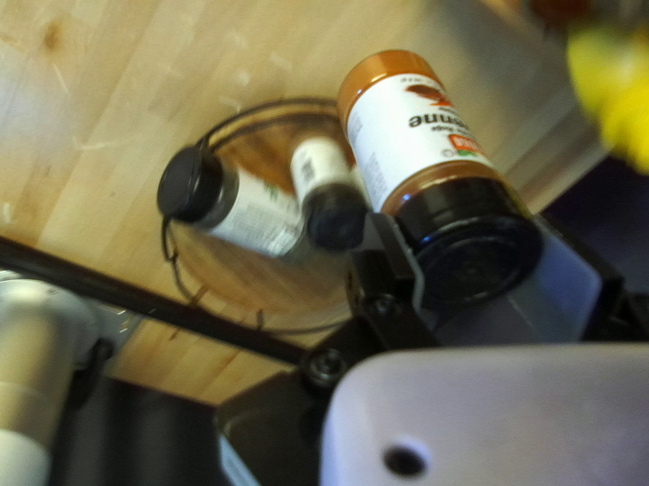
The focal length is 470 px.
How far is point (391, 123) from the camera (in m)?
0.188
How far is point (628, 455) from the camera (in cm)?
6.3
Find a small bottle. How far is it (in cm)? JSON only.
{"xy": [436, 186], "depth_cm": 15.7}
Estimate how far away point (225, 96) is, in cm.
37.8
